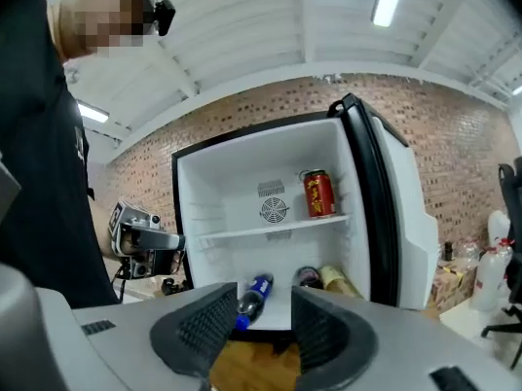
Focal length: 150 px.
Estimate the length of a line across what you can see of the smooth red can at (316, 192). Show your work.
Actual size ≈ 6.4 cm
Edge pixels: (306, 195), (332, 190)
Size in pixels = sqrt((332 - 306)^2 + (195 - 190)^2) = 26 px
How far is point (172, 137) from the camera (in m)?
1.486
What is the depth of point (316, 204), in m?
0.340
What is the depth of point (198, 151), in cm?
32.0
